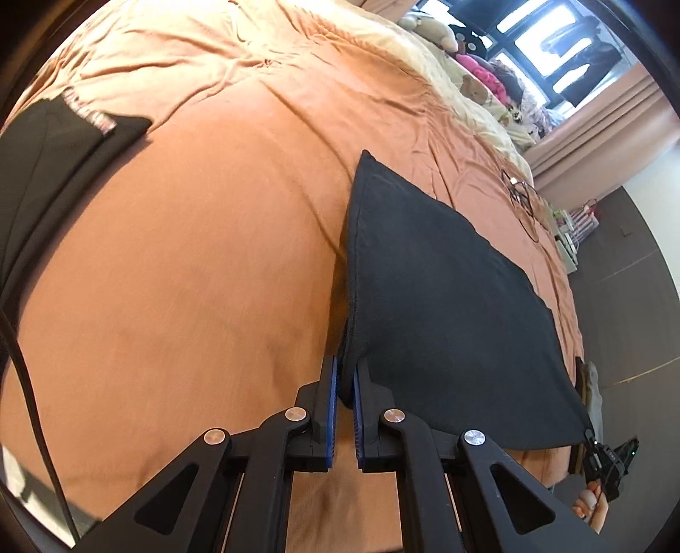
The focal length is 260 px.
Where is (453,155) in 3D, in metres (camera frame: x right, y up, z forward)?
(0.283, 0.351, 0.546)

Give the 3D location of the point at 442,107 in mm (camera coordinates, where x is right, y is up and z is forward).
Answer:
(335, 616, 648)

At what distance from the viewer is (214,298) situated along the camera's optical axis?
0.579 ft

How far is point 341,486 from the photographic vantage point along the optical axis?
0.539 ft

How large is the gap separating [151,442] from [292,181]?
0.268 m

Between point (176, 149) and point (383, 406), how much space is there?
0.288 metres

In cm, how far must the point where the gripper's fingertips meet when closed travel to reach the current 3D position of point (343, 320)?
9.4

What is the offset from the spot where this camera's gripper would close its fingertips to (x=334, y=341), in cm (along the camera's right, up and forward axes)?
(-0.5, -0.3, 8.1)

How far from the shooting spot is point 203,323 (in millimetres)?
166

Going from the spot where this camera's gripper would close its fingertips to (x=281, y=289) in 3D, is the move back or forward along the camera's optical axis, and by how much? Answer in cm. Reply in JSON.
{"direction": "forward", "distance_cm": 7.5}

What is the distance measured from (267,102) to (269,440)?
40.7cm

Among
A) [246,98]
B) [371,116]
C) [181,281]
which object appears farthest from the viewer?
[371,116]

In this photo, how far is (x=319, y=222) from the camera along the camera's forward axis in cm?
25.2

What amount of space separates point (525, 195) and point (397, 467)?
1.067m

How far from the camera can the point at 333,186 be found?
0.282 m

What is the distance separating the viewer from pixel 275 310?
197 millimetres

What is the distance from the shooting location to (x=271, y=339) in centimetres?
18.7

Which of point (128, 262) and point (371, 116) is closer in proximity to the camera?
point (128, 262)

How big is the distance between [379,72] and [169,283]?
0.791 metres

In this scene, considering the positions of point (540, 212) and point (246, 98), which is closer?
point (246, 98)

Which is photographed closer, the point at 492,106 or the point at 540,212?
the point at 540,212

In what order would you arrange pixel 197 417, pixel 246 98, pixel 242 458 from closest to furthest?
pixel 242 458
pixel 197 417
pixel 246 98

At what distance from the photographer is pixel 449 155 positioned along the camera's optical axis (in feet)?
1.767

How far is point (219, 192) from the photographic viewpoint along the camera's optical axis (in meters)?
0.209

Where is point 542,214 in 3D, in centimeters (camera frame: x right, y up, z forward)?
(84.4, 33.9, 81.7)

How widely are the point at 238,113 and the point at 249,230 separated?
0.194m

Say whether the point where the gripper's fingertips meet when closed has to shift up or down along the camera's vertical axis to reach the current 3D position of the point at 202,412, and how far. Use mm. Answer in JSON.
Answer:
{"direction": "down", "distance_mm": 43}
